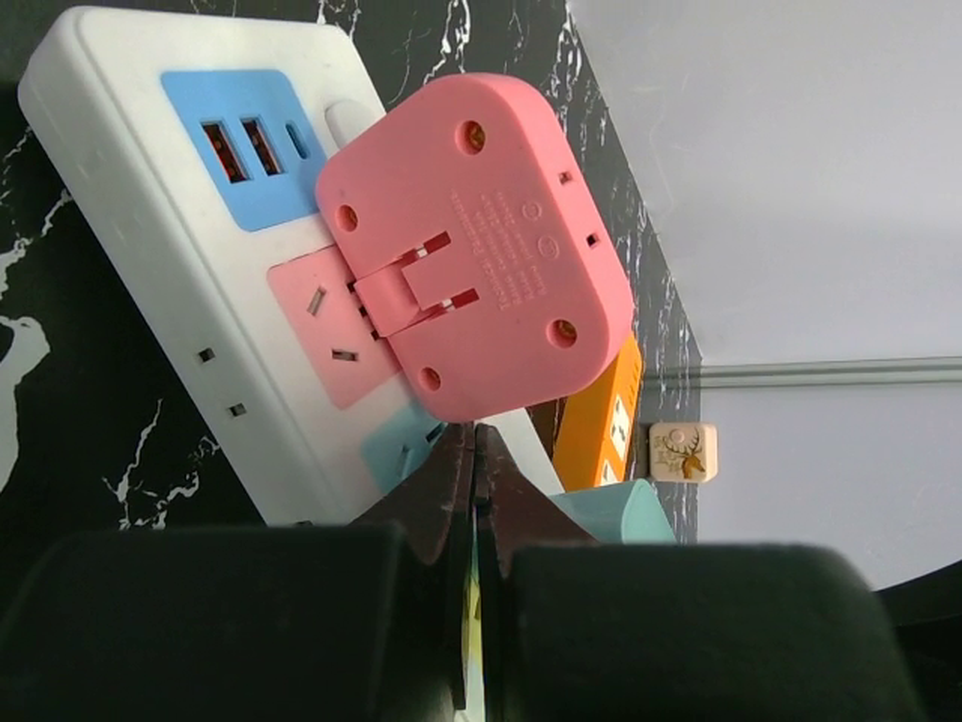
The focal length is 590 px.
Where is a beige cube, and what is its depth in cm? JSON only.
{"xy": [683, 450], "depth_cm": 55.8}
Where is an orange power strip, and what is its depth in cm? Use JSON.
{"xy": [598, 412], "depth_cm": 37.0}
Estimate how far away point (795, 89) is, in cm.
45.9
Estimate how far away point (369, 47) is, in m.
0.221
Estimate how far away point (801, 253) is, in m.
0.643
